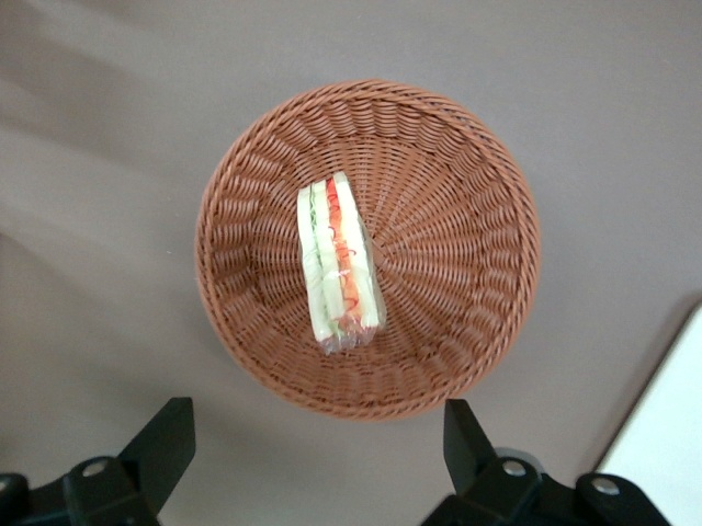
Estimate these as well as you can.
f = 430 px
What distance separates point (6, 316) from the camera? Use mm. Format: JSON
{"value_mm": 435}
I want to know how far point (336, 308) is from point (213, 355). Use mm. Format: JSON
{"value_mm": 202}
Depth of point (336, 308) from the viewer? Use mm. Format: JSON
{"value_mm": 296}
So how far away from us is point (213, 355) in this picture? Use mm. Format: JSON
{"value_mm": 436}
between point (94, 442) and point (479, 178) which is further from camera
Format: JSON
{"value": "point (94, 442)"}
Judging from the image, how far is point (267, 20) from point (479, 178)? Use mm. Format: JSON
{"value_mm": 236}
